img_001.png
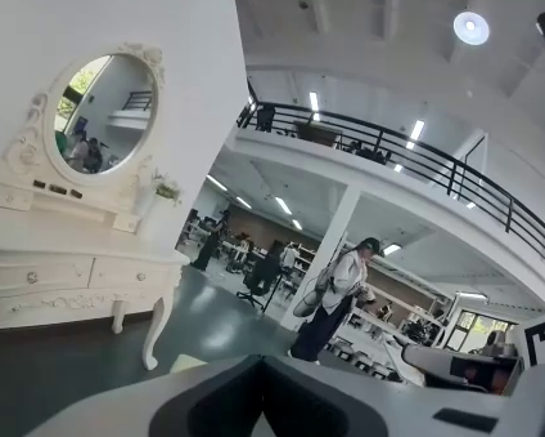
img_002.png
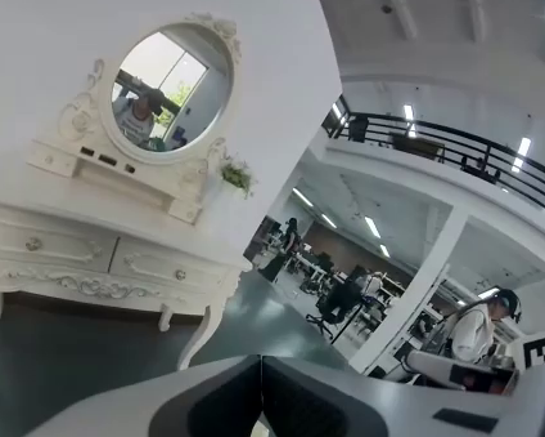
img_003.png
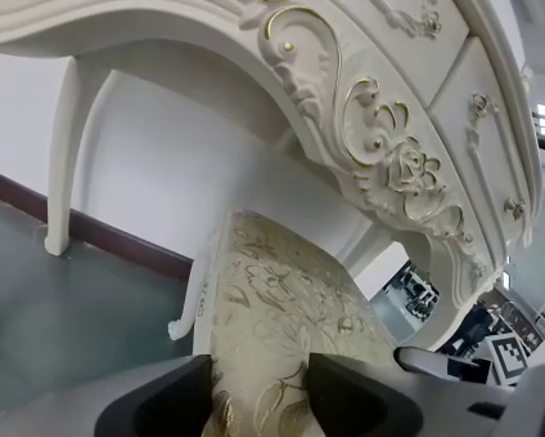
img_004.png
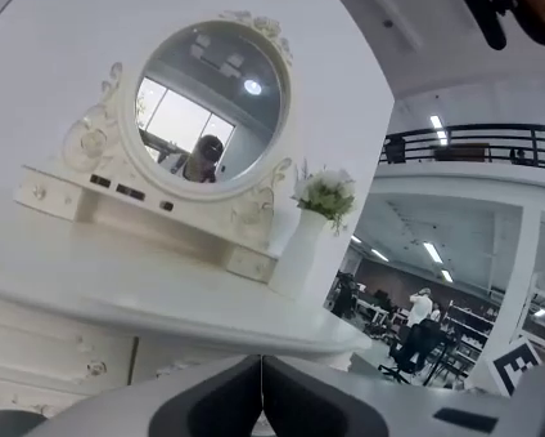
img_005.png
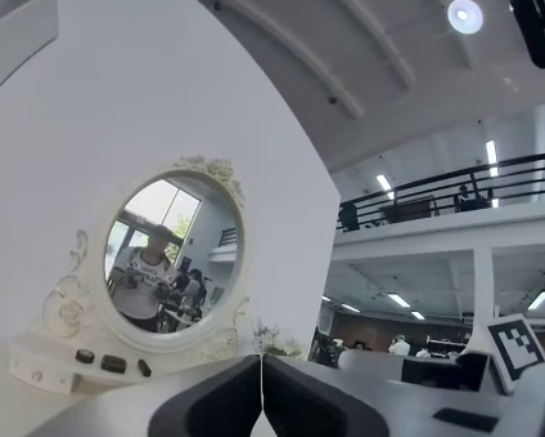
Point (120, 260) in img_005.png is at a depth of 0.49m.
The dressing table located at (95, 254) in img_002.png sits 0.38m from the camera.
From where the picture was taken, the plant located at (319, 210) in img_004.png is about 0.52m away.
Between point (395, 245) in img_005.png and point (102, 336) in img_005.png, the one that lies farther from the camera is point (395, 245) in img_005.png.
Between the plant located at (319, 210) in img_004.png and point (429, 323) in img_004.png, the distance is 2.72m.
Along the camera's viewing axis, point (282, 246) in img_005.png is 0.91m out.
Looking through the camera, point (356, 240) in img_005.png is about 3.09m away.
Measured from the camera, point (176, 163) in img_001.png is 1.12m away.
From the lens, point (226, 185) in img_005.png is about 0.77m away.
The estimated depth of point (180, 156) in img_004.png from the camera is 0.54m.
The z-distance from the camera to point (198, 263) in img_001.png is 4.13m.
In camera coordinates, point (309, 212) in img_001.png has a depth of 5.11m.
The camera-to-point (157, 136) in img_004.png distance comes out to 0.50m.
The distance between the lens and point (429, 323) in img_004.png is 1.91m.
